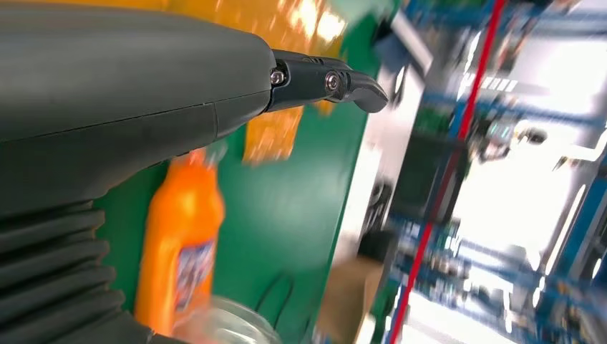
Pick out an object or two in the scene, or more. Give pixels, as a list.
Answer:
- blurred bottle (179, 251)

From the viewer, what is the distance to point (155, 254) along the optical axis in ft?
1.06
